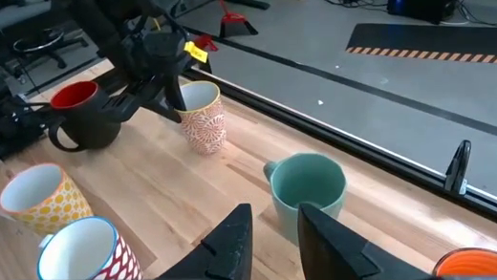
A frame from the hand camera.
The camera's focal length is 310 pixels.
- Nudging the red-and-white patterned mug seen at [203, 123] sideways with fingers on its left side in the camera's view: away from the gripper or toward the gripper?
1) away from the gripper
2) toward the gripper
- 2
- A guess about which side of the green mug seen at [307, 180] the red-and-white patterned mug seen at [203, 123] is on turned out incorrect. Which side was guessed, right or left?
1) left
2) right
- 2
- For someone opposite the camera, to bring the green mug seen at [307, 180] closer to the orange-lined mug seen at [466, 262], should I say move it to your right or left?
1) right
2) left
- 2
- Taking the gripper as zero, is the orange-lined mug seen at [466, 262]'s sideways error toward the camera's left or right?
1) right
2) left
- 1
